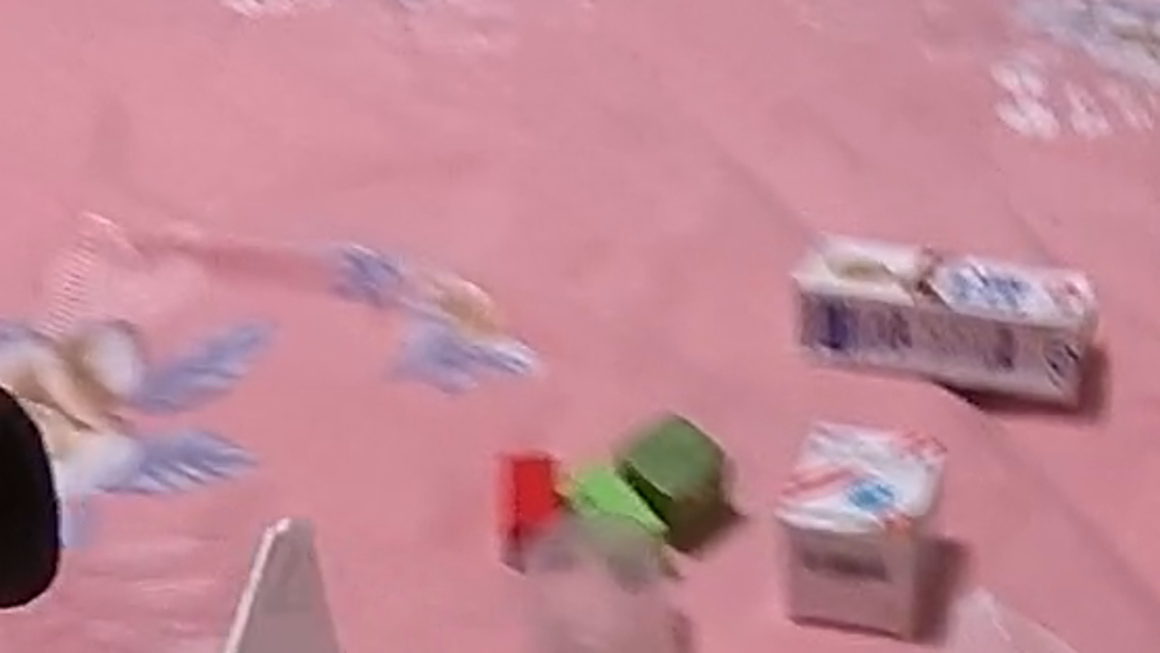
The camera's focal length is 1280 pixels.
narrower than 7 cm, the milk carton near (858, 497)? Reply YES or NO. YES
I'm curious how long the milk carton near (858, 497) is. 6.8 cm
